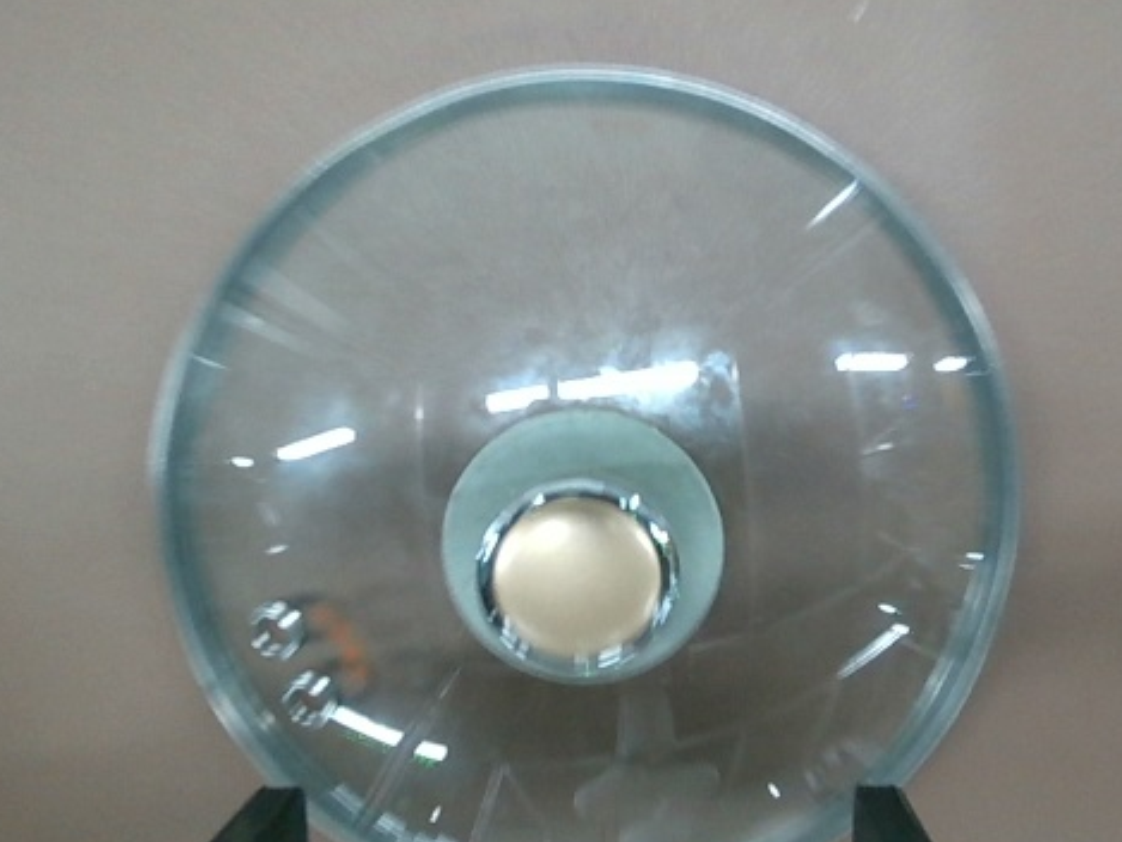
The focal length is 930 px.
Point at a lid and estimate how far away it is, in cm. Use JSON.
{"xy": [587, 304], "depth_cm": 25.3}
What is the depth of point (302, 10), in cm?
24.0
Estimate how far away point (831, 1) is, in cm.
24.3
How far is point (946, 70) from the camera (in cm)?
24.6
